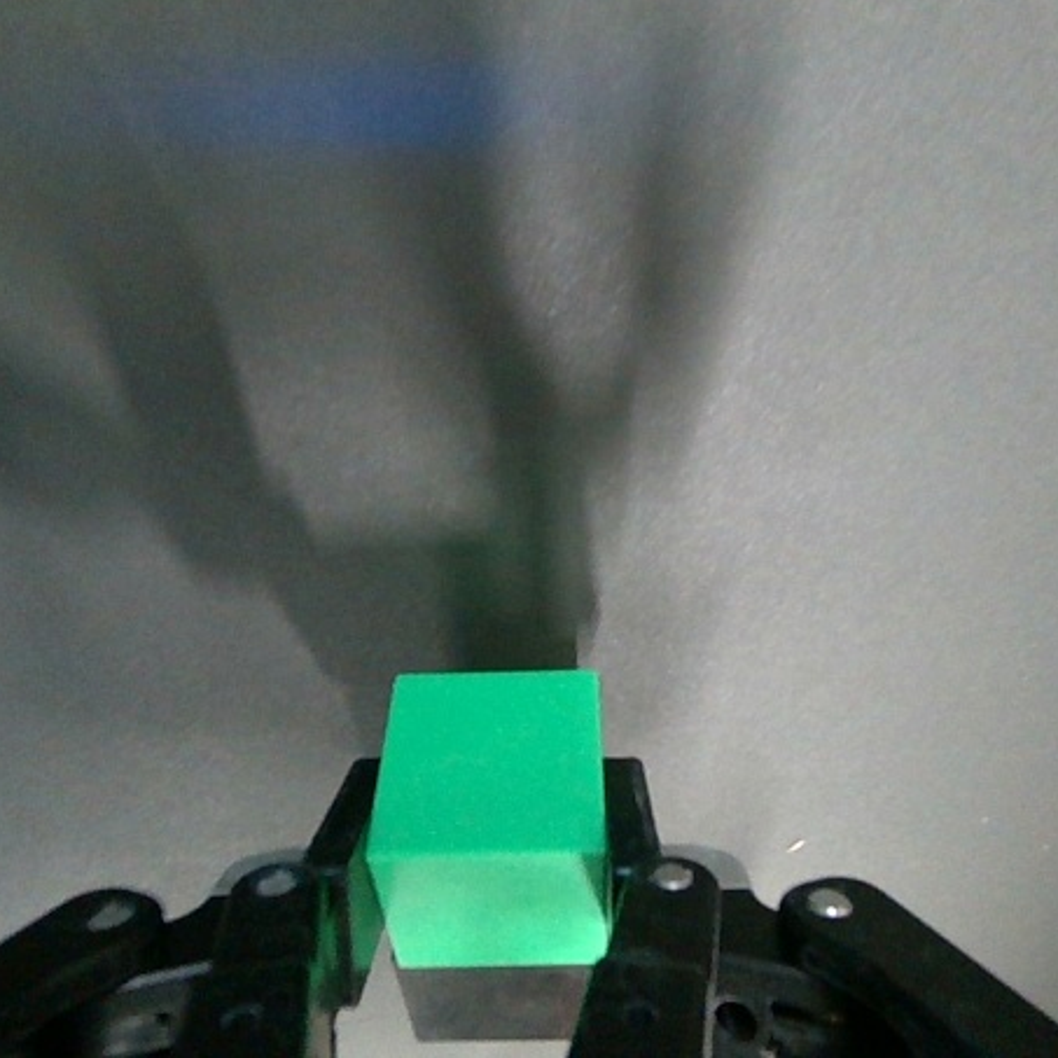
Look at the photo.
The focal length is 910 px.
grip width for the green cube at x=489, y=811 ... 3.3 centimeters
